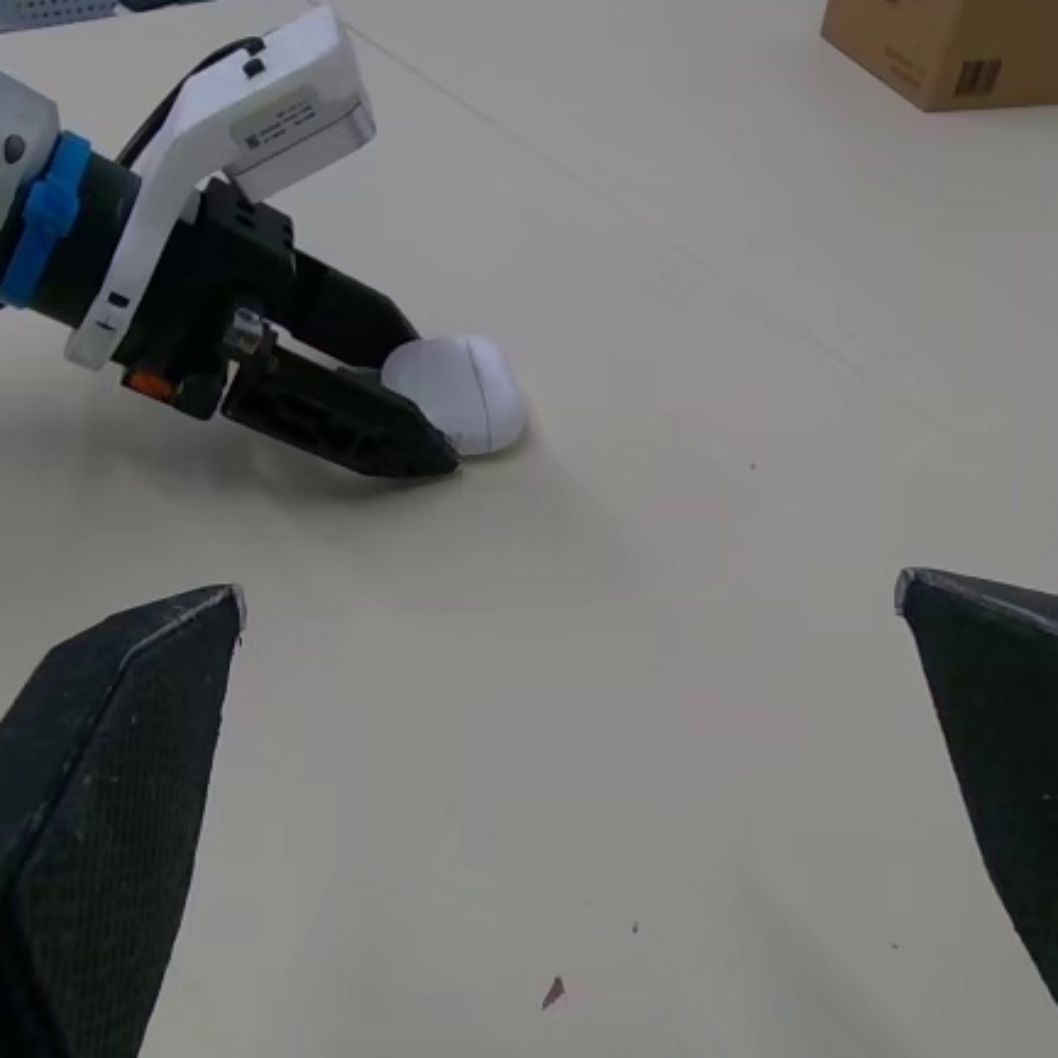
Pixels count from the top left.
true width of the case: 4.9 cm.
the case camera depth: 31.3 cm.
